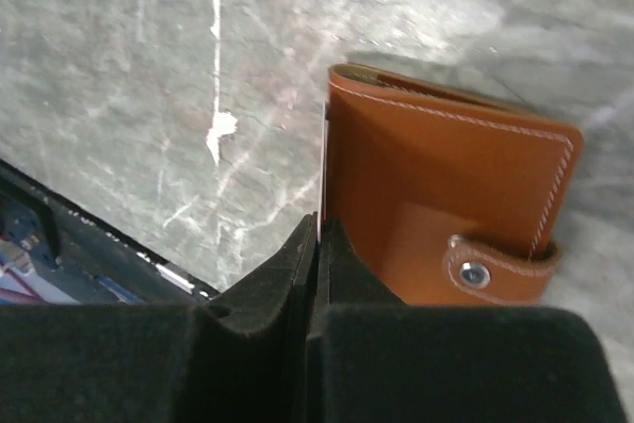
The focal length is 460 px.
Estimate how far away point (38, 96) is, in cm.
26.6
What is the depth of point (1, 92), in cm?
28.4
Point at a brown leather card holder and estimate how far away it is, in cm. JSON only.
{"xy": [449, 164], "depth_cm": 14.2}
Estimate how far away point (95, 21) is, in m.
0.210
